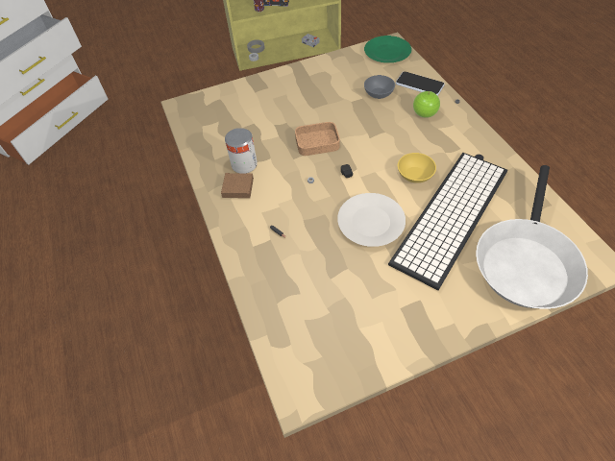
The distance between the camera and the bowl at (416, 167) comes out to 1.31 m.
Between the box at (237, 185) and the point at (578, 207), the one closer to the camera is the box at (237, 185).
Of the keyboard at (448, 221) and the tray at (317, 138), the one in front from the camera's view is the keyboard.
